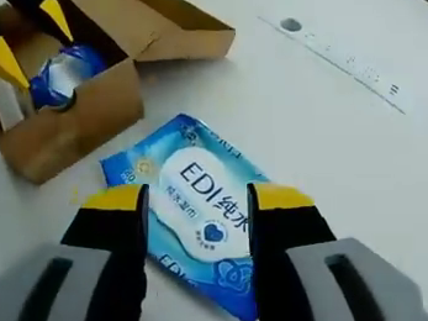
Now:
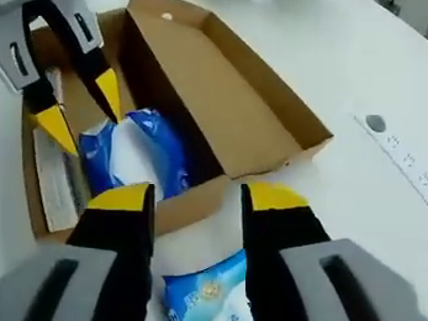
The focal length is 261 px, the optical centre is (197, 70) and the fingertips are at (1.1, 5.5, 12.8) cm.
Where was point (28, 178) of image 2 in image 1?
out of view
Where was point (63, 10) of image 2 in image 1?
out of view
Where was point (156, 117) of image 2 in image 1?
[83, 49]
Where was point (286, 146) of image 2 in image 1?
[194, 45]
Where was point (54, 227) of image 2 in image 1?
[7, 127]
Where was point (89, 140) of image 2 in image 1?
[34, 79]
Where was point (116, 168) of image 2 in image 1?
[54, 85]
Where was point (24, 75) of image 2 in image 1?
out of view
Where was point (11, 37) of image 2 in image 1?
out of view
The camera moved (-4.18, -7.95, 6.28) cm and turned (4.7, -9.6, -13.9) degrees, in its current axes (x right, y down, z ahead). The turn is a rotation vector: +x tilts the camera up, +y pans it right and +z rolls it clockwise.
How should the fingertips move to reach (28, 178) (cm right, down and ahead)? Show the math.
Same point in image 1: out of view, so can't triangulate
Depth ~ 16.5 cm
Right of the camera ~ -13.6 cm
Down from the camera ~ 8.7 cm
Offset = (right, down, depth) - fingertips = (-13.6, 8.7, 16.5) - (1.1, 5.5, 12.8) = (-14.7, 3.2, 3.7) cm
Between the fingers? no
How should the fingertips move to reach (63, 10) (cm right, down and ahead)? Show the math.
Same point in image 1: out of view, so can't triangulate
Depth ~ 18.6 cm
Right of the camera ~ -10.8 cm
Down from the camera ~ -4.8 cm
Offset = (right, down, depth) - fingertips = (-10.8, -4.8, 18.6) - (1.1, 5.5, 12.8) = (-11.9, -10.3, 5.8) cm
Between the fingers? no
